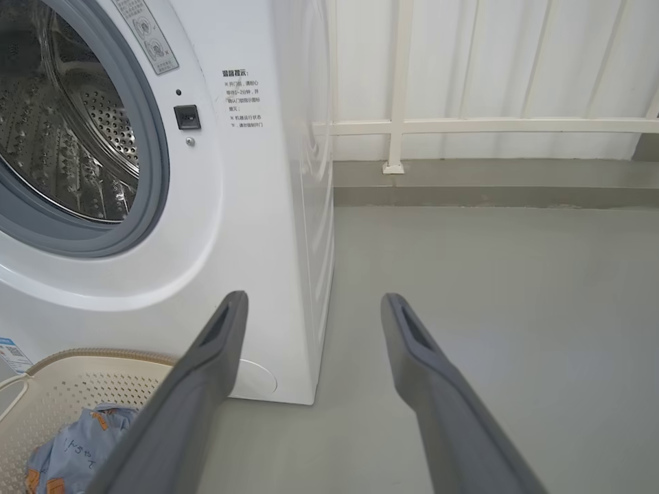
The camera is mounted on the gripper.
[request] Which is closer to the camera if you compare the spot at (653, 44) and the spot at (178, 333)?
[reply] The spot at (178, 333).
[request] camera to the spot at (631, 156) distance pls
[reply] 45.7 in.
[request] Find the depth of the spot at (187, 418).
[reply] 2.3 in.
